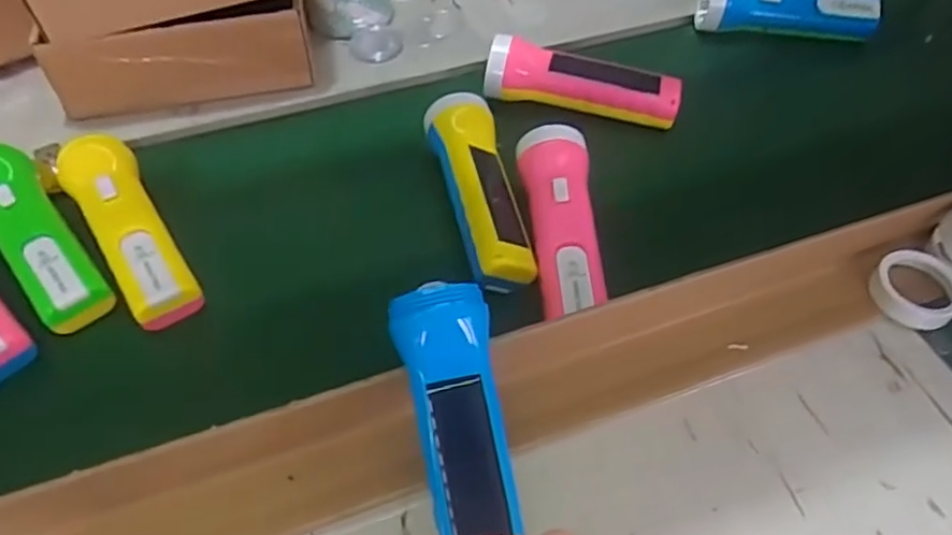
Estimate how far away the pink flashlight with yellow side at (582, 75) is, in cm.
57.4
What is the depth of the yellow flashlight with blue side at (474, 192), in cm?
50.1
